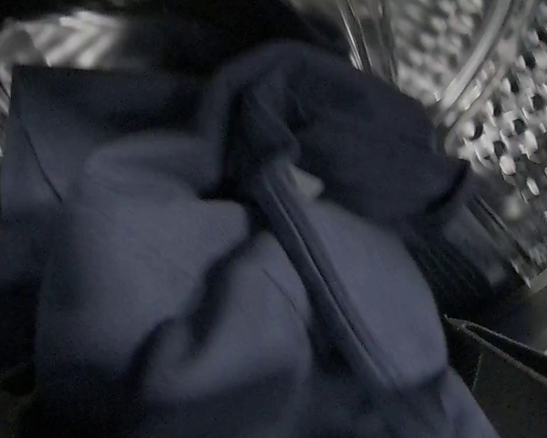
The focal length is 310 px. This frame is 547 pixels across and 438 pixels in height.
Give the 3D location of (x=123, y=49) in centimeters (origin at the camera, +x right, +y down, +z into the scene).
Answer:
(-10.2, -10.9, 17.1)

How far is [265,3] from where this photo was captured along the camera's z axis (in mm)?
154

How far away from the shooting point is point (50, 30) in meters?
0.15

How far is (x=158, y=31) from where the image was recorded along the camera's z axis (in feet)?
0.55

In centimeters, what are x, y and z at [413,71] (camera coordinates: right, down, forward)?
(12.0, -12.4, 22.4)

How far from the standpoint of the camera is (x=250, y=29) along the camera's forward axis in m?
0.17

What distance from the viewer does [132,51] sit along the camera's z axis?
17.3 cm

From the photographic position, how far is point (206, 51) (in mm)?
178

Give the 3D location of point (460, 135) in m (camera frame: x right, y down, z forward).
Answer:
(0.173, -0.073, 0.243)

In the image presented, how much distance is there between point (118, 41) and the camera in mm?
166

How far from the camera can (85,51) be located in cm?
16.7

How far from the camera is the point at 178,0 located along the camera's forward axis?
15.1cm
